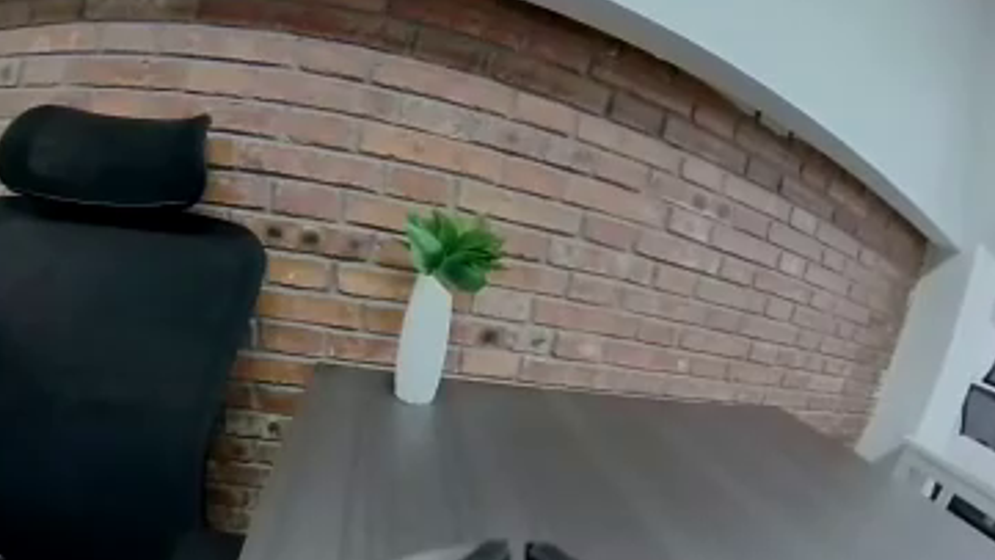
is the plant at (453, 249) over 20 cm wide no
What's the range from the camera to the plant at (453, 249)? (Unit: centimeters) Maybe 57.9 cm.
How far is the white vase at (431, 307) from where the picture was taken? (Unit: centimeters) About 60.4 cm from the camera.
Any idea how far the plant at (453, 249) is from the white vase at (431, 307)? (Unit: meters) Somewhere around 0.091 m.
